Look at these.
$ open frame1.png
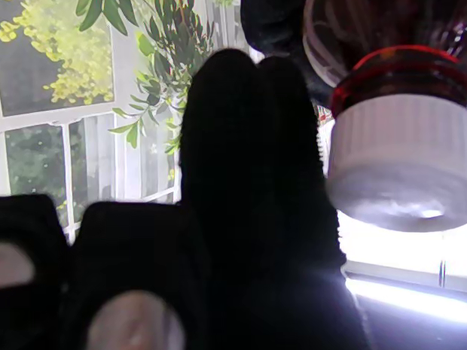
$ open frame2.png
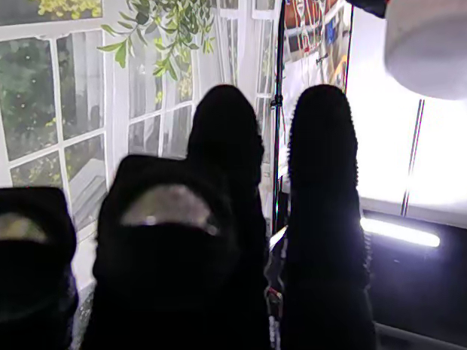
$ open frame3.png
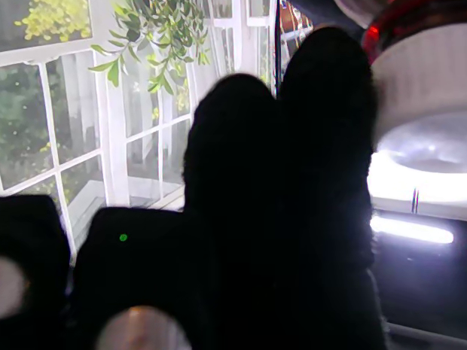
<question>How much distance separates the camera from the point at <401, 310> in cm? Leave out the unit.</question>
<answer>247.6</answer>
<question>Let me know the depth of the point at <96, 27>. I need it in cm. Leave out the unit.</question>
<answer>60.3</answer>
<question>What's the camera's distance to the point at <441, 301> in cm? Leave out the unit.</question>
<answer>250.4</answer>
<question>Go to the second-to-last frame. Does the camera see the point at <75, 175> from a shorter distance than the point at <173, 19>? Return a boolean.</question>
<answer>true</answer>
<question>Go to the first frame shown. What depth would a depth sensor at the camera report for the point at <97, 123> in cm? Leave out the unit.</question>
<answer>61.8</answer>
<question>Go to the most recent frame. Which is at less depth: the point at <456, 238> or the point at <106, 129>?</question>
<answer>point at <106, 129></answer>
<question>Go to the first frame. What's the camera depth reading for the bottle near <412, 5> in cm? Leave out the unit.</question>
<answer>10.6</answer>
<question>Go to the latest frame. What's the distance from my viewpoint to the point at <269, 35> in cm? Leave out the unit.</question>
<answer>129.8</answer>
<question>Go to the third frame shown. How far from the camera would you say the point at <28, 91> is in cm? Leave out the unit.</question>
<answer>52.0</answer>
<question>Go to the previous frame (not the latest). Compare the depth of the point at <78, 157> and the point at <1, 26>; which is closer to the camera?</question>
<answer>point at <1, 26></answer>
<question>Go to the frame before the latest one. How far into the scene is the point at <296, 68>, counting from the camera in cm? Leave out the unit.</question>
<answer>226.2</answer>
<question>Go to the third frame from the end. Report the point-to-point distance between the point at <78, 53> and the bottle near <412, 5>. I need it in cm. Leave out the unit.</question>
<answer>54.6</answer>
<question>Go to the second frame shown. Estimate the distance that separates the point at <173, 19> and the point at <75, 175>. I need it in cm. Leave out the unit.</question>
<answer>36.1</answer>
